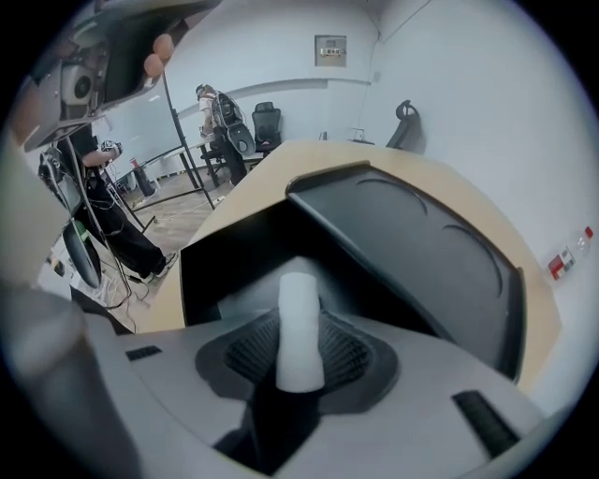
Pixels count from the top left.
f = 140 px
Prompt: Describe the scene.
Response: A fisheye view shows a pale wooden table with a large dark tray-like object on it and a white, roughly cylindrical object in front of the camera. Behind it is a white-walled room where a person wearing a backpack stands near office chairs. At the left, another person is partly visible among cables and equipment.

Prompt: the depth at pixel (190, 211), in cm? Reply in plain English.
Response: It's 173.0 cm away.

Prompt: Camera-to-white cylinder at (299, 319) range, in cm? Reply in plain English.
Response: It's 8.9 cm away.

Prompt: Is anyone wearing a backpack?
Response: Yes, a person in the background is wearing one.

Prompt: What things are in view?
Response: In view are a white cylindrical object, a dark tray-like object, a wooden table, a plastic bottle with a red cap, office chairs, cables, people and a backpack.

